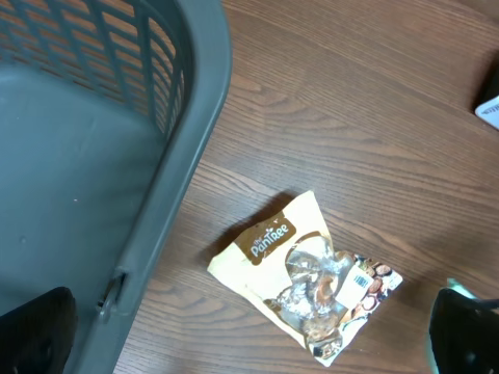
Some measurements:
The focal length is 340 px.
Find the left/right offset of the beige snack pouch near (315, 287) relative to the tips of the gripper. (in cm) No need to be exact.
It comes to 8 centimetres right.
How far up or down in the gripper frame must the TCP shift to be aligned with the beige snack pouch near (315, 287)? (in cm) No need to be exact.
It's 23 centimetres down in the gripper's frame.
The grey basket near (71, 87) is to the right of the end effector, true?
Nope.
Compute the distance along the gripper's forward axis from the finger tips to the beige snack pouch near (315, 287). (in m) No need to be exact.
0.26 metres along the approach axis.
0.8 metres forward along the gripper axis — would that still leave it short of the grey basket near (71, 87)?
Nope.
